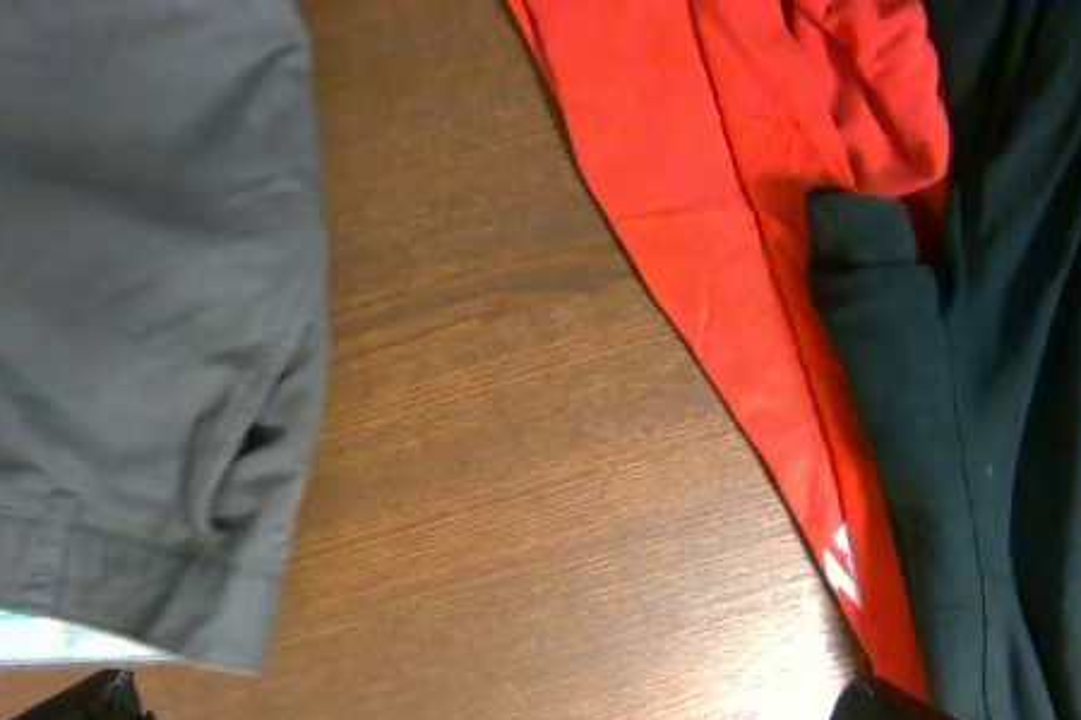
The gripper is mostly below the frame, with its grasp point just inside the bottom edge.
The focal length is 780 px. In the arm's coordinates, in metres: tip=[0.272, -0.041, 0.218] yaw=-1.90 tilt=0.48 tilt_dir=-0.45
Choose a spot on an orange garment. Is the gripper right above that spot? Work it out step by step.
Orange garment: at (745, 104)
Going straight down, the gripper lands at: (453, 538)
Gap right in the picture ≈ 0.116 m
Gap up in the picture ≈ 0.175 m
Picture right, in the arm's axes = (cos(yaw), sin(yaw)) = (cos(-1.90), sin(-1.90)) = (-0.323, -0.946)
Picture up, in the arm's axes = (-sin(yaw), cos(yaw)) = (0.946, -0.323)
Move = gap right × picture right + gap up × picture up = 0.116 × (-0.323, -0.946) + 0.175 × (0.946, -0.323) = (0.128, -0.166) m
New position = tip + move = (0.272, -0.041) + (0.128, -0.166) = (0.400, -0.207) m
Distance to move = √(0.128² + (-0.166)²) = 0.210 m
Lined up (within 0.02 m)? 0.210 ≥ 0.02, so no
